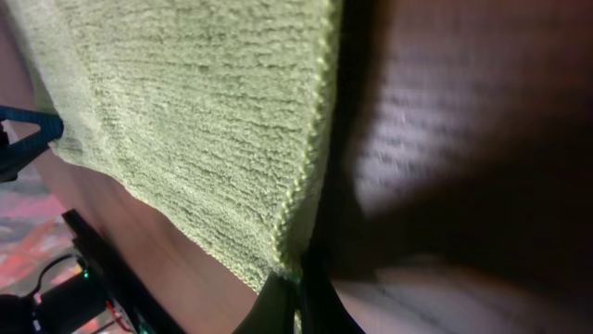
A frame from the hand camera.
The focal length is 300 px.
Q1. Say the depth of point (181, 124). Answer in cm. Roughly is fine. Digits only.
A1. 11

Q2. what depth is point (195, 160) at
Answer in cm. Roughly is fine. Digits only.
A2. 11

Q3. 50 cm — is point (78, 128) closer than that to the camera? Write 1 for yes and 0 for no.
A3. 1

